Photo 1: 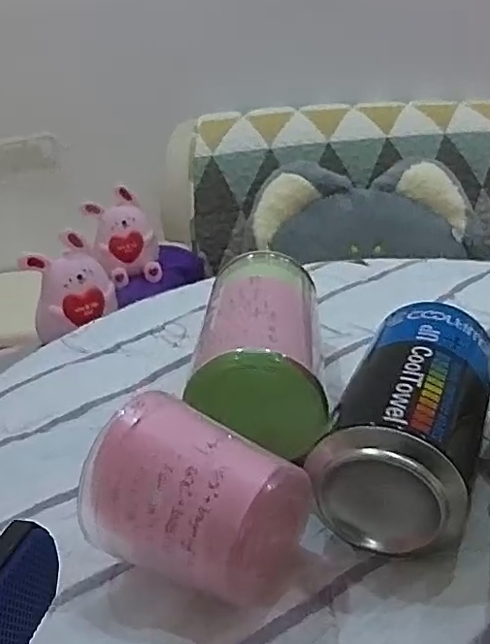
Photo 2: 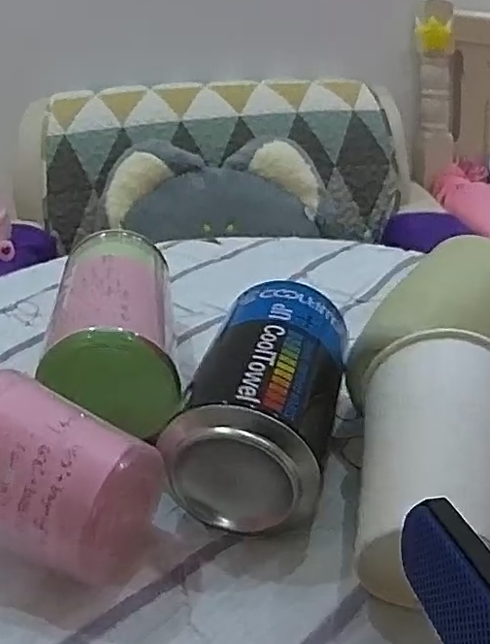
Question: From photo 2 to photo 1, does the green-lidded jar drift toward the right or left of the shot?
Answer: right

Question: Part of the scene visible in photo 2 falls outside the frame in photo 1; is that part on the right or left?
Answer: right

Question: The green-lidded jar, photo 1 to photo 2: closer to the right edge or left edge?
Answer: left edge

